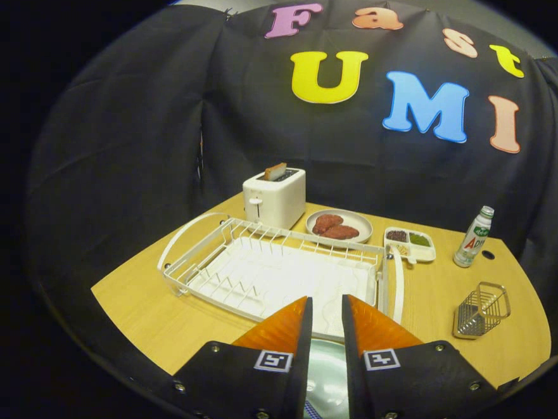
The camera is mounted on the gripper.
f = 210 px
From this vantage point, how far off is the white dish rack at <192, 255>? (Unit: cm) 42.6 centimeters
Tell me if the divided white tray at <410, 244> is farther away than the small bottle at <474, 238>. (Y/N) Y
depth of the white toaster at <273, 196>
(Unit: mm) 511 millimeters
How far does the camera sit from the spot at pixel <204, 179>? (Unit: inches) 40.8 inches
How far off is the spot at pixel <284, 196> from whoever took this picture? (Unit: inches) 21.0 inches
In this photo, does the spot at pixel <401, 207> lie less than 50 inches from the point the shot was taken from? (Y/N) Y
